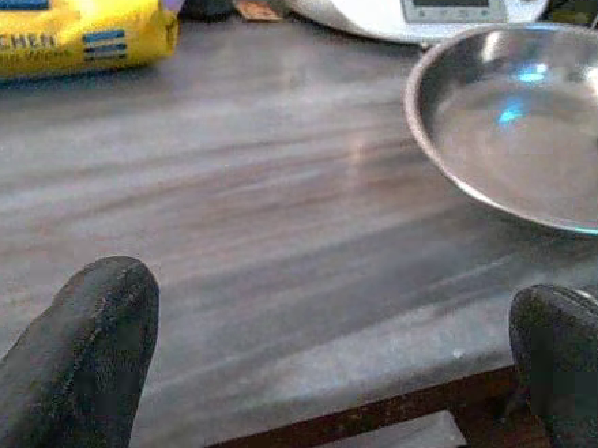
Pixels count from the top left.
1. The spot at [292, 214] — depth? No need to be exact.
The spot at [292, 214] sits about 29 cm away.
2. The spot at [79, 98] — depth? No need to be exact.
The spot at [79, 98] sits about 41 cm away.
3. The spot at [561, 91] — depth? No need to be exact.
The spot at [561, 91] sits about 33 cm away.
